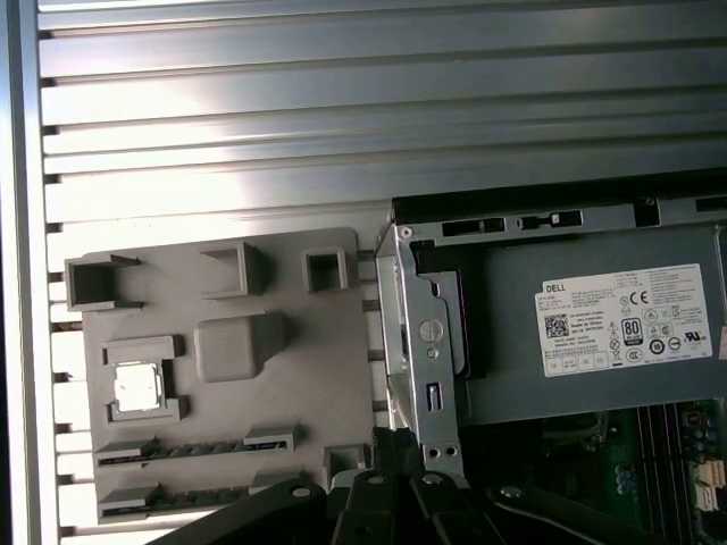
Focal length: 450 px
Pretend the robot grabs the grey holder block at <92, 283> and brings it to the grey parts tray at <225, 345>. Does the gripper carry it left or right in the frame?
right
depth check: moving the grey parts tray at <225, 345> to the grey holder block at <92, 283>, does it go closer to the camera or farther from it?
farther
From what you can see, is the grey parts tray at <225, 345> narrow enough to fit between fingers opened to 10 inches? (Y/N)
Y.
